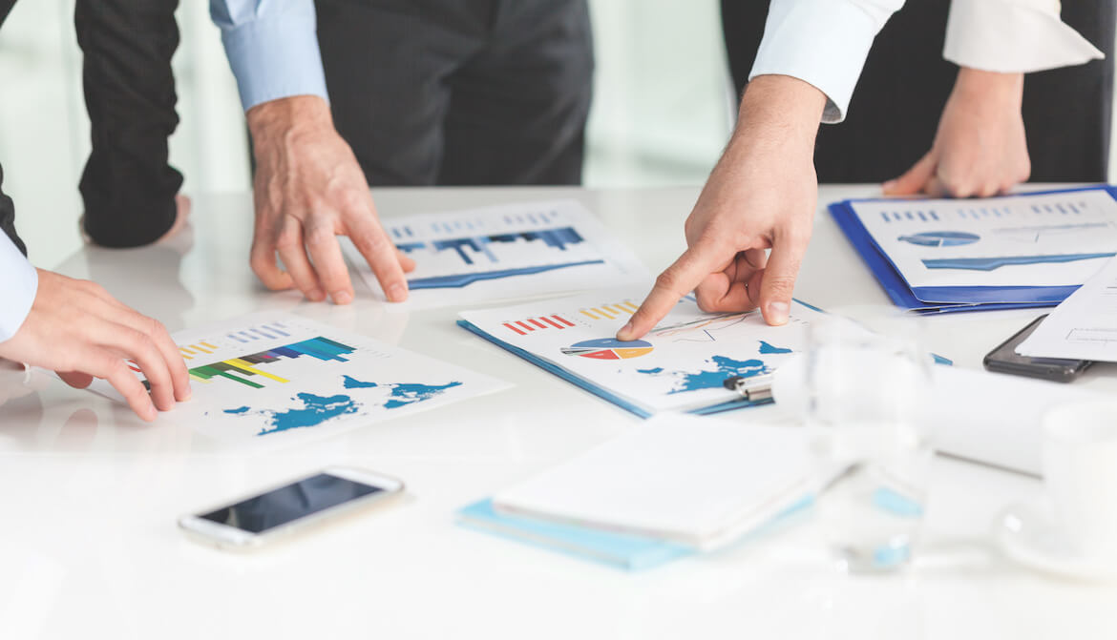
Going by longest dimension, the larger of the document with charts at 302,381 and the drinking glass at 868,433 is the document with charts.
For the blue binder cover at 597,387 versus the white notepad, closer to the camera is the white notepad.
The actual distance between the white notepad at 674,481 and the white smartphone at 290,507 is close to 0.21 m.
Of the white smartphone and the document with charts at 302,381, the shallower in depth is the white smartphone.
